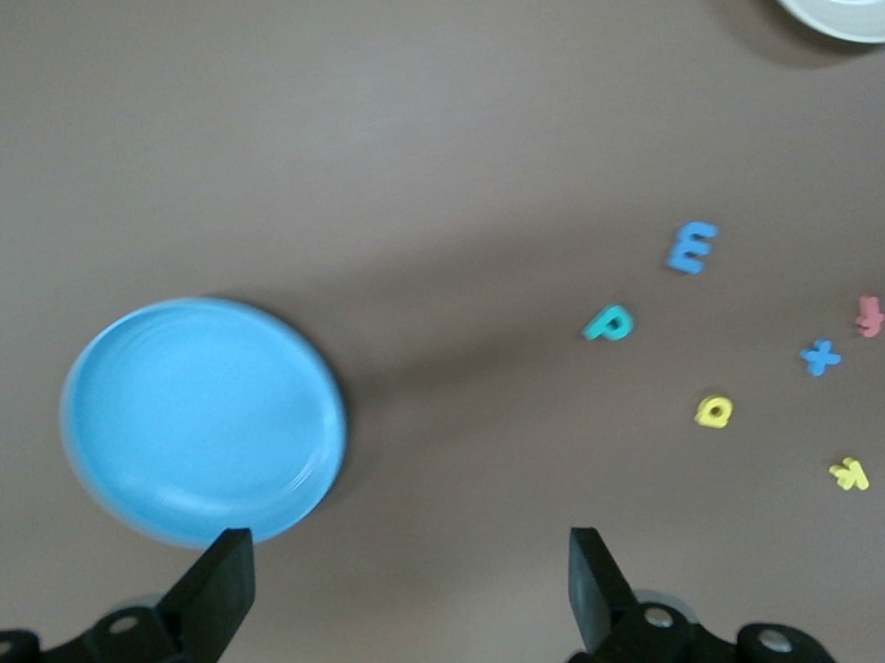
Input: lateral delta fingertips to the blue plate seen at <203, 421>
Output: 17.7 centimeters left
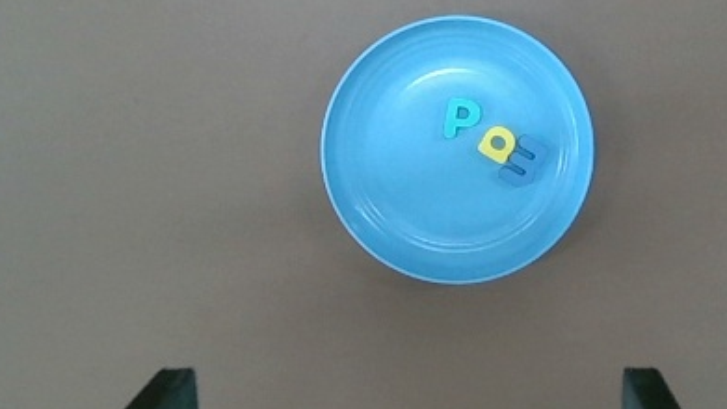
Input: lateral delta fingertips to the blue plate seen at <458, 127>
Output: 1.0 centimeters right
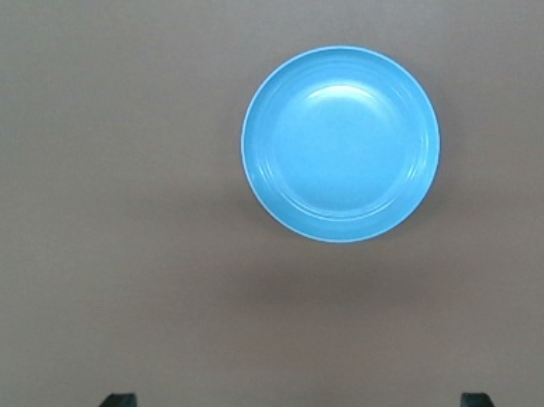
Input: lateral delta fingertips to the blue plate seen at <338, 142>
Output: 1.3 centimeters right
